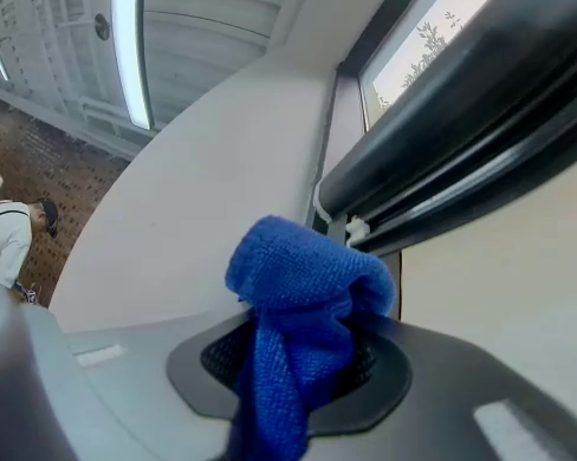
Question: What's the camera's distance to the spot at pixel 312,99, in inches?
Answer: 17.5

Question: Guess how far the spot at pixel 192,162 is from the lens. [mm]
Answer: 242

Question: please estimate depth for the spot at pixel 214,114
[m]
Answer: 0.292

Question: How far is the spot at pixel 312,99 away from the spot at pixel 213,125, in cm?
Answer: 33.0

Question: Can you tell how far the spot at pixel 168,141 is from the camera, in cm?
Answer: 23.8

